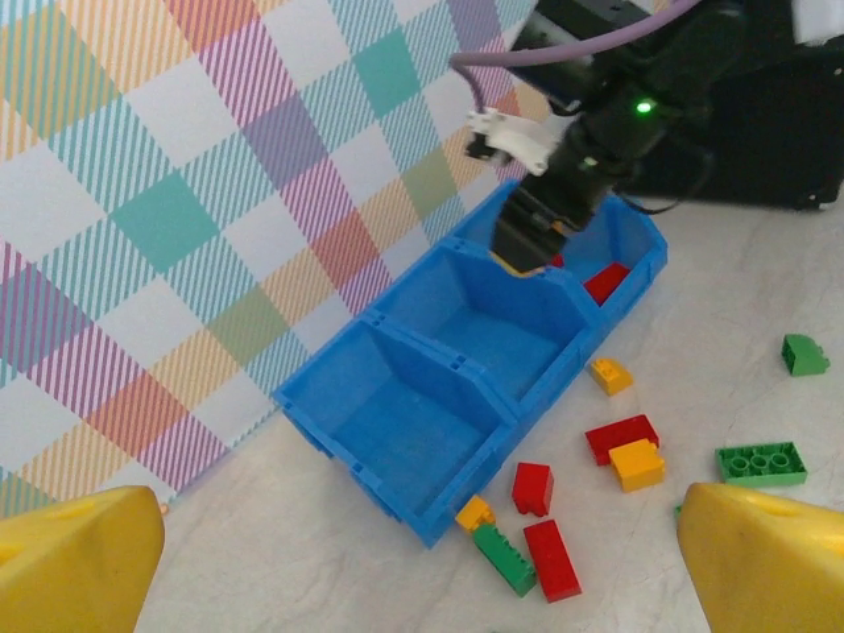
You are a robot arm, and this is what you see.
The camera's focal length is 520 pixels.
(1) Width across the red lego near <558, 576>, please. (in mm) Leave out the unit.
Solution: 32
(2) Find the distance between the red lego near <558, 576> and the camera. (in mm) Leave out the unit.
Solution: 451
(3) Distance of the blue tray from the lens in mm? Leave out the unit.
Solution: 636
